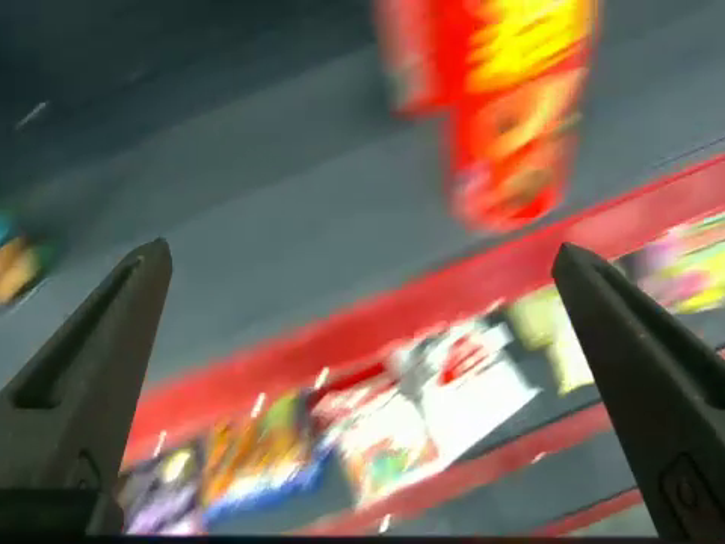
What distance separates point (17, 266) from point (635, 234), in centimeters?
45.0 centimeters
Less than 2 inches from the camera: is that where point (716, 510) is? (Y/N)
N
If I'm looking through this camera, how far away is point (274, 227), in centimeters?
37.3 centimeters
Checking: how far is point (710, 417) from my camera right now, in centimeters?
8.0 centimeters
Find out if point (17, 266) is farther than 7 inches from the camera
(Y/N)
Y
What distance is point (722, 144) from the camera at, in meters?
0.334 meters
